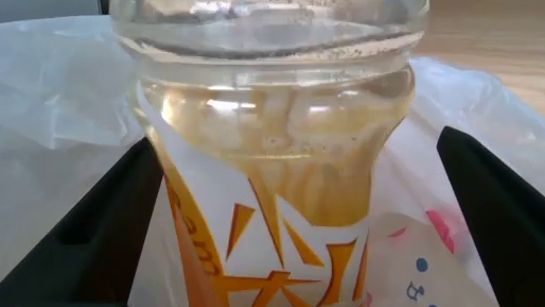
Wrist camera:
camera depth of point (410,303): 0.183 meters.
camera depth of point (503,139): 0.148 meters.
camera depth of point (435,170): 0.161 meters.
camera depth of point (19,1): 0.259 meters.
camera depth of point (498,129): 0.149 meters.
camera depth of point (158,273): 0.185 meters.
